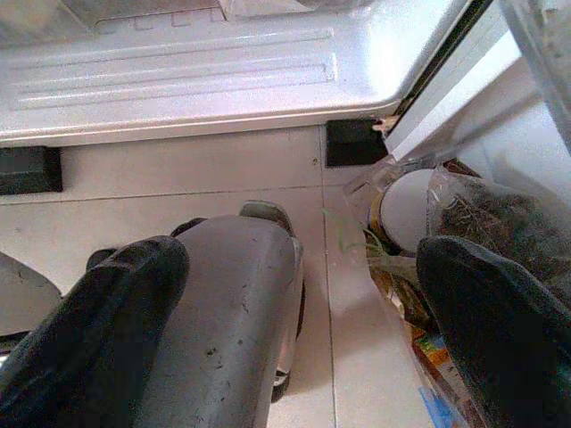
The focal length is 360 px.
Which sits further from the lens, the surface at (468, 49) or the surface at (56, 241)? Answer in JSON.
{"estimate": "surface at (56, 241)"}

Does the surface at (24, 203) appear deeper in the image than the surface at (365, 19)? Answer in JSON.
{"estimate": true}

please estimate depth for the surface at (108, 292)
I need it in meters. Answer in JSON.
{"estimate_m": 0.07}

